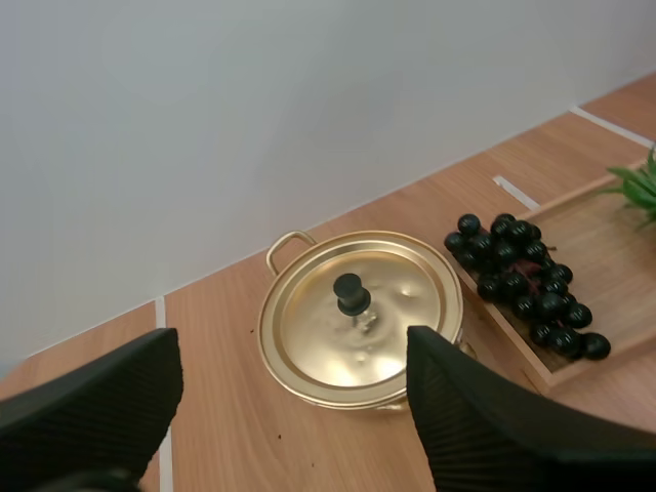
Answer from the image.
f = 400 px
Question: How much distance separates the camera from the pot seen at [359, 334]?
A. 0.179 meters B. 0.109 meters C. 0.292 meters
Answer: C

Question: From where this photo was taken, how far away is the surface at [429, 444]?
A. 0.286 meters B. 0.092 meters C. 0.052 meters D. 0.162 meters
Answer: B

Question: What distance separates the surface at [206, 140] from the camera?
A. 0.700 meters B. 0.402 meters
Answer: B

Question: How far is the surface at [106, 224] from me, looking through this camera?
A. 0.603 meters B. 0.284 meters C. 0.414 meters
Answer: C

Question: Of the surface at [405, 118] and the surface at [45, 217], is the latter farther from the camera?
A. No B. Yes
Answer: A

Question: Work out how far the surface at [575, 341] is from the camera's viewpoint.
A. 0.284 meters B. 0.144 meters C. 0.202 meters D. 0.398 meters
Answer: A

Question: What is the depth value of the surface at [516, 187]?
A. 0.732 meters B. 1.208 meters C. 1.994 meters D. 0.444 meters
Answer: D

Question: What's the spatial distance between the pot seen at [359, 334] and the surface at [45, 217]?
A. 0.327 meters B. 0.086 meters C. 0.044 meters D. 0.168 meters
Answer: A

